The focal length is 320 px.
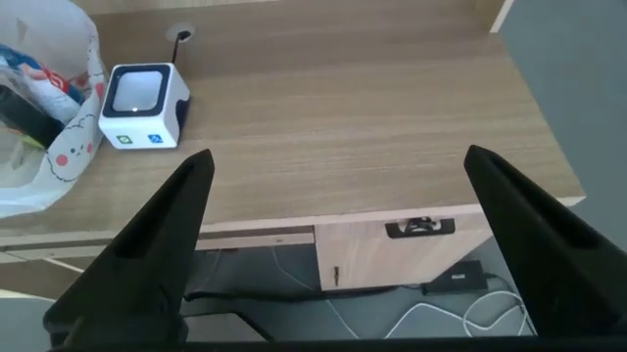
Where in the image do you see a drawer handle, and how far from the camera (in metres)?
[421, 228], 0.488 metres

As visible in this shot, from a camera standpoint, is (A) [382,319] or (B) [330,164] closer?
(B) [330,164]

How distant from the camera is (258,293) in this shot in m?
1.044

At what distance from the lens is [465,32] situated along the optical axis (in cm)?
59.6

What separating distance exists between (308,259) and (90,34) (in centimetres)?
85.3

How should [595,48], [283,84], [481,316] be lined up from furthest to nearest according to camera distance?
[595,48] > [481,316] > [283,84]

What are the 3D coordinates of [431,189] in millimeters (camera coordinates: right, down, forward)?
(163, 20, 440)

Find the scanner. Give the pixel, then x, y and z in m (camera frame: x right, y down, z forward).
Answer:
[146, 106], at (-0.233, -0.096, 0.446)

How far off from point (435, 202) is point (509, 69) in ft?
0.991

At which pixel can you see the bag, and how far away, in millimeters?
(49, 108), 456 millimeters

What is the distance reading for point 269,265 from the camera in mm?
1090

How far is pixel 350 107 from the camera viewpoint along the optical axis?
514 millimetres

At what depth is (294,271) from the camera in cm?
107.8

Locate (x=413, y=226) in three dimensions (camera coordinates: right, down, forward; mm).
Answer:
(154, 79, 490)

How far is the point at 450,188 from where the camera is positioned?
441 millimetres

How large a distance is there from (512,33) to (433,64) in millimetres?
1576

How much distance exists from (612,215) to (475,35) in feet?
3.620

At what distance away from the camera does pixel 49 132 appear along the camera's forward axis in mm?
474

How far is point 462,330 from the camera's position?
1.052 m

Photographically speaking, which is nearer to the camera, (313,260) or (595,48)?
(313,260)
